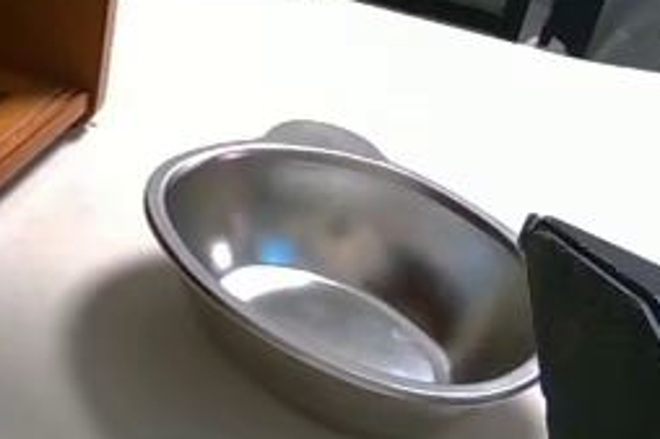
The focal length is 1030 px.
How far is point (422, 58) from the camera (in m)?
0.685
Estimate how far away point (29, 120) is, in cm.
44.7
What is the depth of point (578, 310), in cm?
9.8
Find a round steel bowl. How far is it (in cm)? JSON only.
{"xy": [367, 292], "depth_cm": 40.5}
